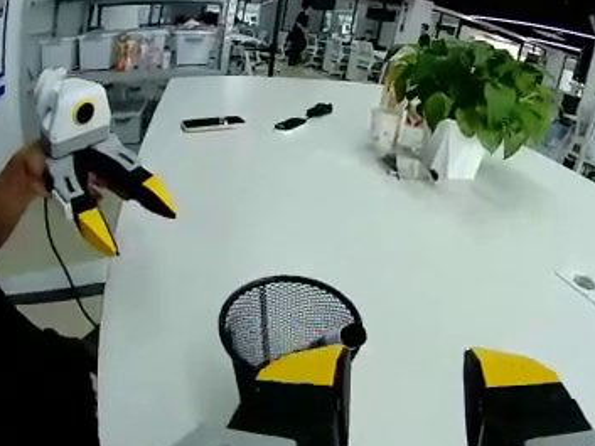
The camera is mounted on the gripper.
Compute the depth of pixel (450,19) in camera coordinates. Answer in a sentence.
Along the camera's viewing axis, pixel (450,19) is 4510 mm out.
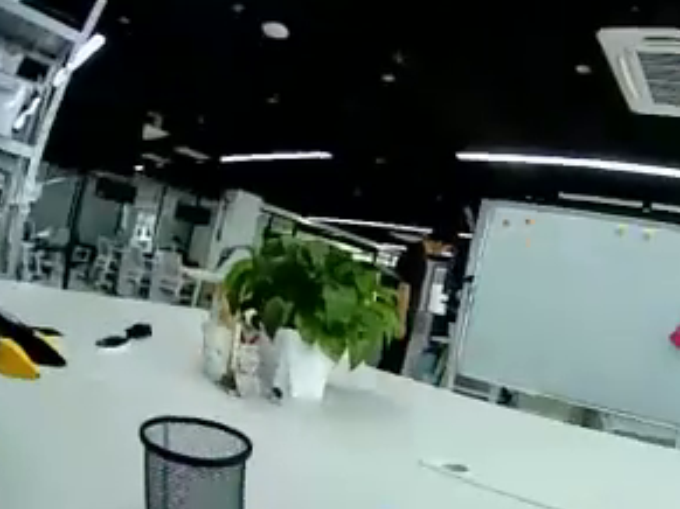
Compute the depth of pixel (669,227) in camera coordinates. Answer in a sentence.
Along the camera's viewing axis, pixel (669,227) is 1205 mm out.
